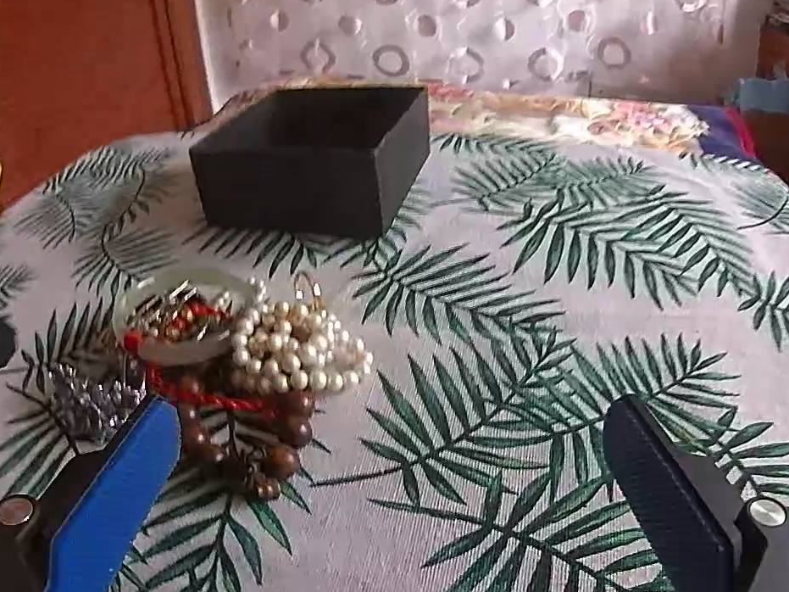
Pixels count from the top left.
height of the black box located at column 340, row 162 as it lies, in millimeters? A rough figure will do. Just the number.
56

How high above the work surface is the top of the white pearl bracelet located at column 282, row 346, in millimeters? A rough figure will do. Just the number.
23

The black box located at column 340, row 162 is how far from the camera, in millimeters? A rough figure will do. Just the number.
282

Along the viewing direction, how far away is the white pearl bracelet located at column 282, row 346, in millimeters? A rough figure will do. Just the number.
209

